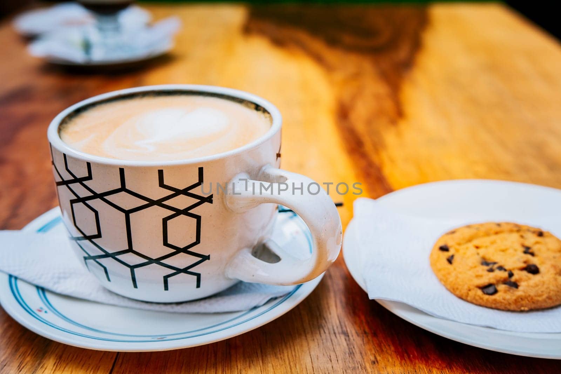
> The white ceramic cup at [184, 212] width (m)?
0.083 m
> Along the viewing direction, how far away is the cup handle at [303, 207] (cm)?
26.3 cm
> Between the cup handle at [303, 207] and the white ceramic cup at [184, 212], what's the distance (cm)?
4.6 cm
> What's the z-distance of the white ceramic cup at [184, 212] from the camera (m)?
0.273 m
